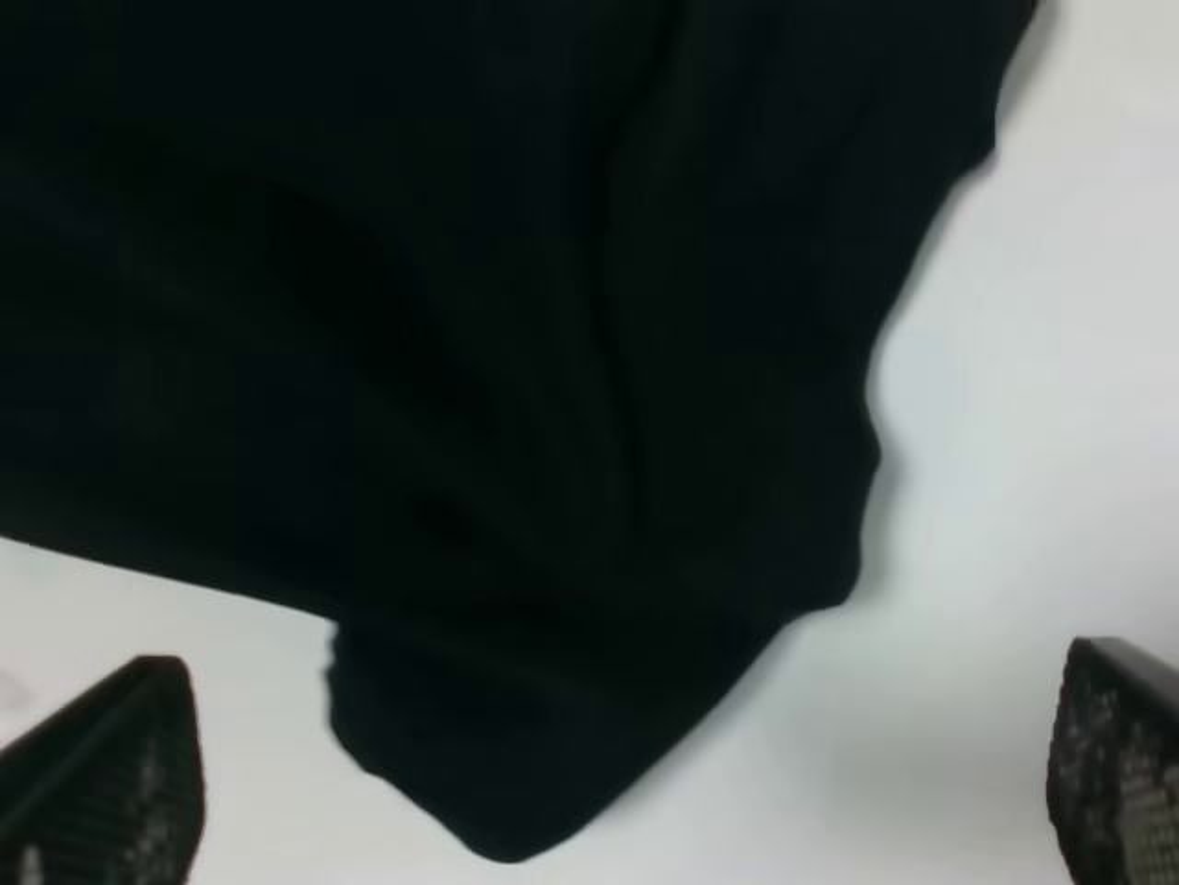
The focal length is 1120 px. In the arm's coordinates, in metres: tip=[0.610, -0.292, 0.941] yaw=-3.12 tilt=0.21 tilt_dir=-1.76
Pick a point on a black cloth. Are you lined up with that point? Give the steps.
Black cloth: pixel (435, 327)
Going straight down, the gripper lands at: (551, 431)
Gap right in the picture ≈ -0.029 m
Gap up in the picture ≈ 0.026 m
Picture right, in the arm's axes = (cos(yaw), sin(yaw)) = (cos(-3.12), sin(-3.12)) = (-1.000, -0.022)
Picture up, in the arm's axes = (-sin(yaw), cos(yaw)) = (0.022, -1.000)
Move = gap right * picture right + gap up * picture up = -0.029 * (-1.000, -0.022) + 0.026 * (0.022, -1.000) = (0.030, -0.025) m
Target = tip + move = (0.610, -0.292) + (0.030, -0.025) = (0.640, -0.317) m
Distance to move = sqrt(0.030^2 + (-0.025)^2) = 0.039 m
Lined up (within 0.02 m)? 0.039 >= 0.02, so no
